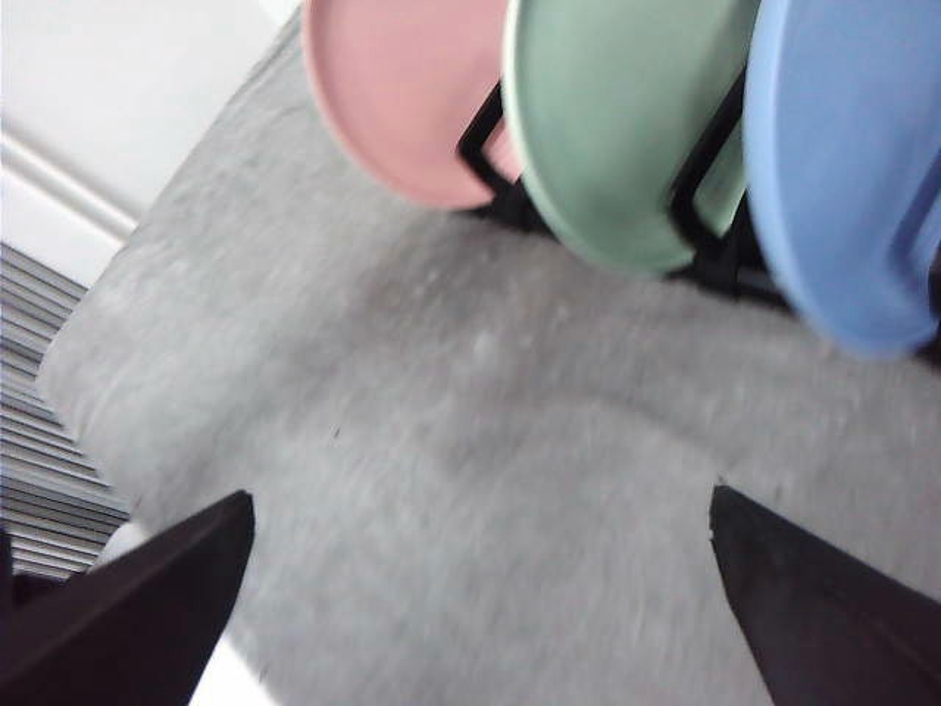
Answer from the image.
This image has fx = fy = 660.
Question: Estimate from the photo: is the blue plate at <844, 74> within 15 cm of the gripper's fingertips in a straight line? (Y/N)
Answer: N

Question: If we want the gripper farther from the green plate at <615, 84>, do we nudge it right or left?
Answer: left

